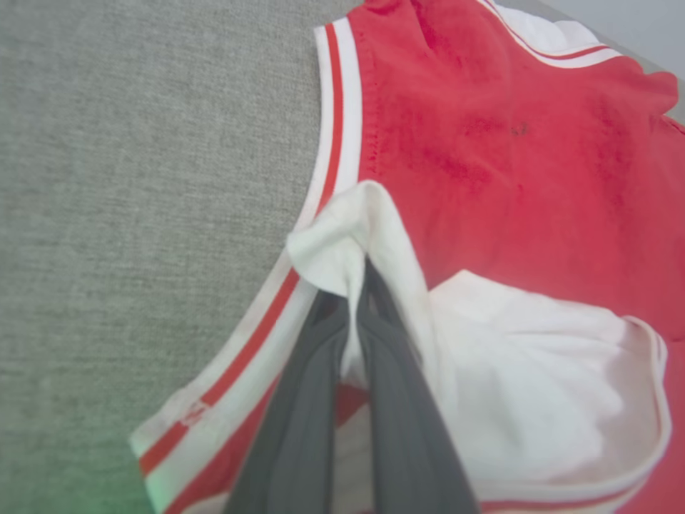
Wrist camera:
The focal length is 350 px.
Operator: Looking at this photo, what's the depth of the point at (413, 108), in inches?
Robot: I'd say 5.2 in.
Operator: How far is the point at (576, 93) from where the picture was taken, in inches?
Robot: It's roughly 7.2 in from the lens.
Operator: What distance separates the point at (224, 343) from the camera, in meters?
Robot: Roughly 0.095 m.
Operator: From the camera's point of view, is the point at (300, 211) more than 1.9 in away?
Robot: Yes
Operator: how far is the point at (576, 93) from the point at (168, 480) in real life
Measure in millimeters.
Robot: About 243 mm apart.
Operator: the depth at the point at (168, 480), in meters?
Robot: Roughly 0.081 m.
